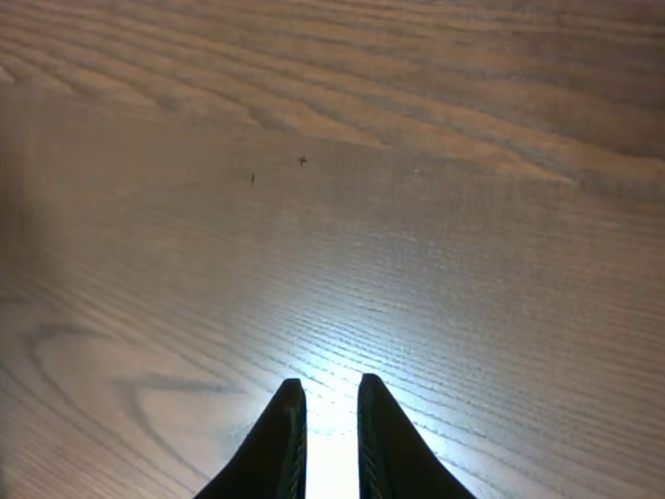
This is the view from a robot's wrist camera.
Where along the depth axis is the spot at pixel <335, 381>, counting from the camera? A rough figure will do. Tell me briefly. The distance between the lens and the spot at pixel <335, 381> is 11 inches.
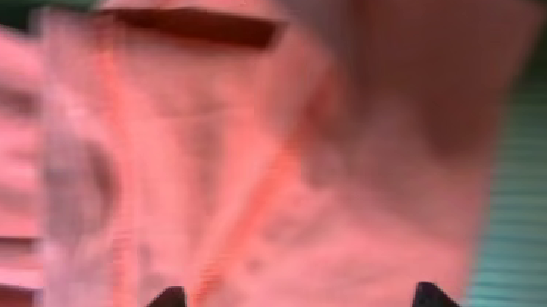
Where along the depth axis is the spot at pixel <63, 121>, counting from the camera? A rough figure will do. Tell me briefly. The distance between the lens and the spot at pixel <63, 121> is 7 inches.
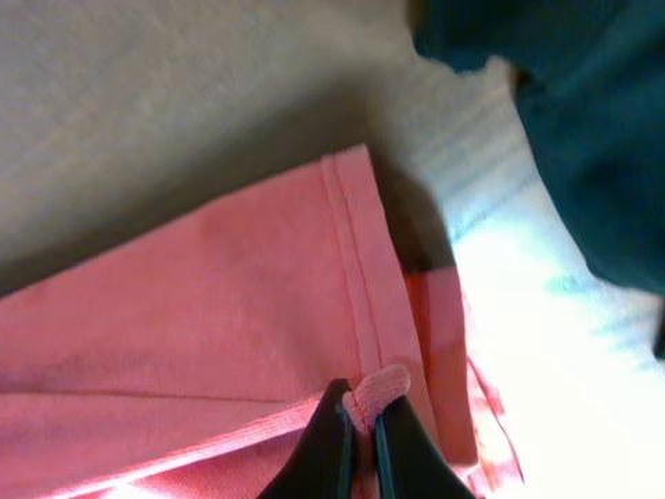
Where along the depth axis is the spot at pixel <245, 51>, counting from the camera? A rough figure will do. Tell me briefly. The distance between the lens and the spot at pixel <245, 51> is 6 inches.
